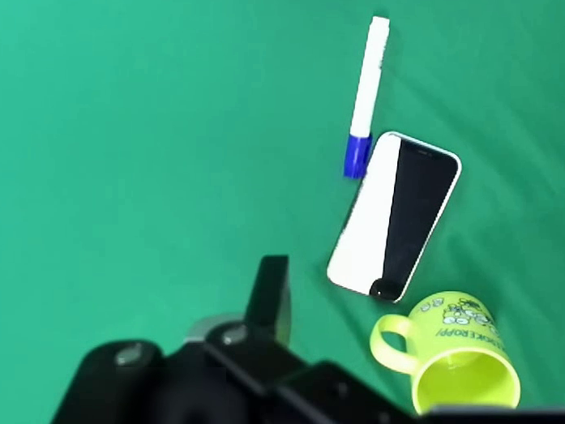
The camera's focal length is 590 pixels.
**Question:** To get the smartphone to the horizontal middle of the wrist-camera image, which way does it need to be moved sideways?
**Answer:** left

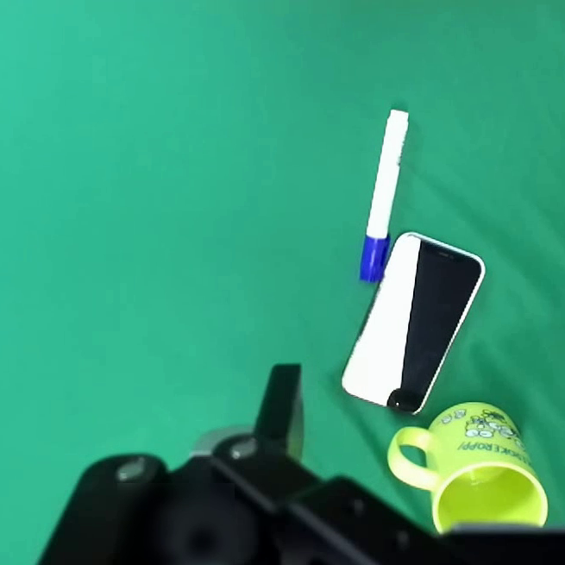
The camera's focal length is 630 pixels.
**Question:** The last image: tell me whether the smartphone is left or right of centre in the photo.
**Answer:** right

